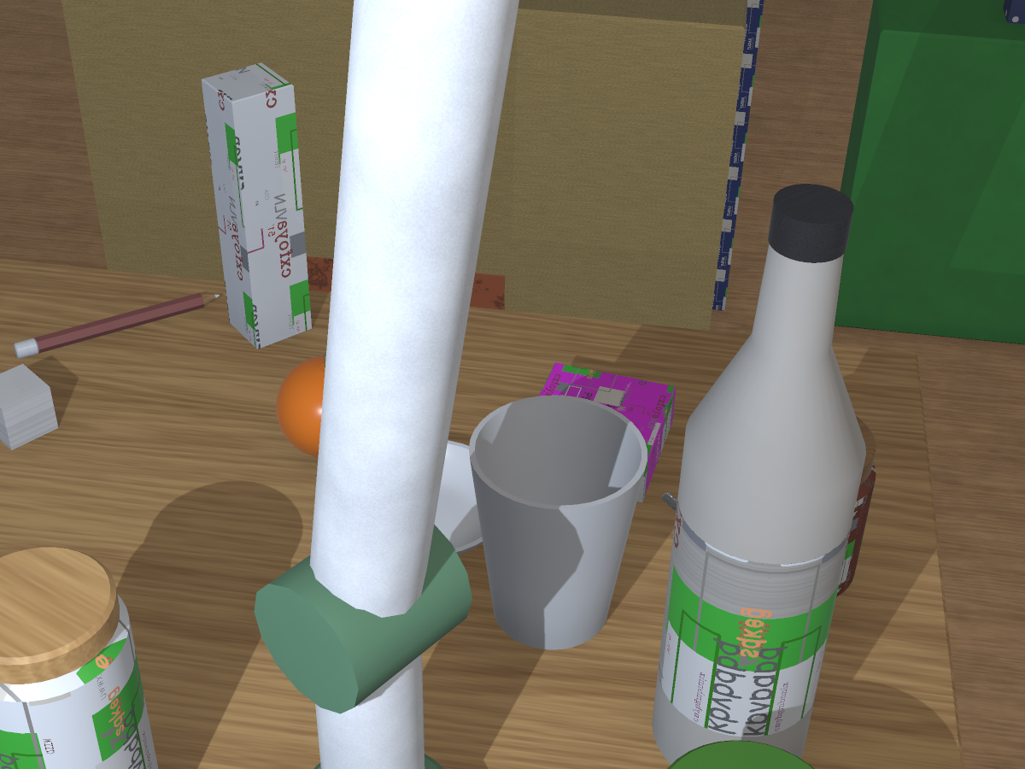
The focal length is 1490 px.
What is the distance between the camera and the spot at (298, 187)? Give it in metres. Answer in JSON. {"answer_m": 0.944}
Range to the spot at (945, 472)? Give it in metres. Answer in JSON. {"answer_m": 2.153}
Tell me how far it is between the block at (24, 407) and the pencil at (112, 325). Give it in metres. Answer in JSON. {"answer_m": 0.118}
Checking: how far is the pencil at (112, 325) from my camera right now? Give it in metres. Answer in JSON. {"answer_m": 0.998}
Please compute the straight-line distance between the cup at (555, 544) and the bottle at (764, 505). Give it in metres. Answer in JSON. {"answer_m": 0.148}
